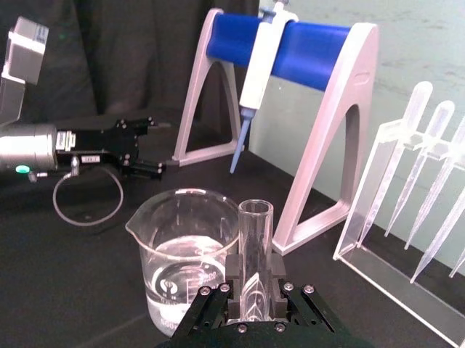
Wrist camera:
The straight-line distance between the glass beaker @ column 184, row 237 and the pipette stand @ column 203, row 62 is 32 cm.
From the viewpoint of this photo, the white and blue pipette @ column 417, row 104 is 27 cm away.
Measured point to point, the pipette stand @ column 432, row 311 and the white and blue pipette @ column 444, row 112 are 22 cm apart.
